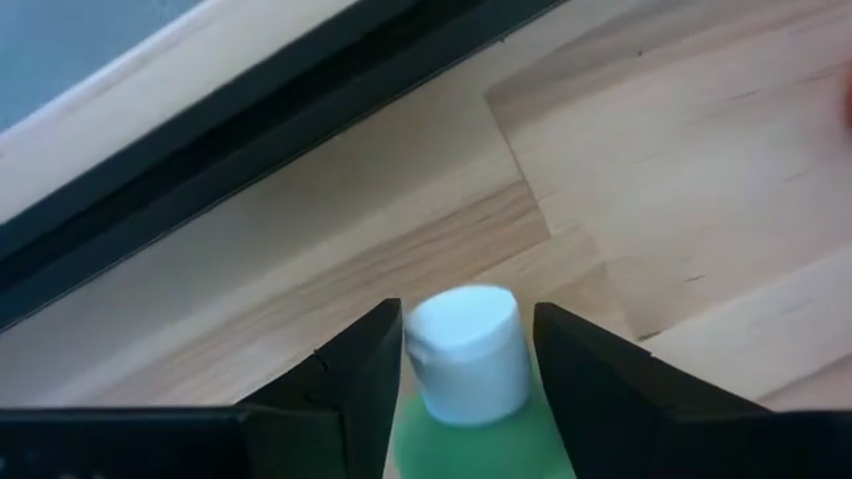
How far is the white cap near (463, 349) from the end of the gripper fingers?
1.4 cm

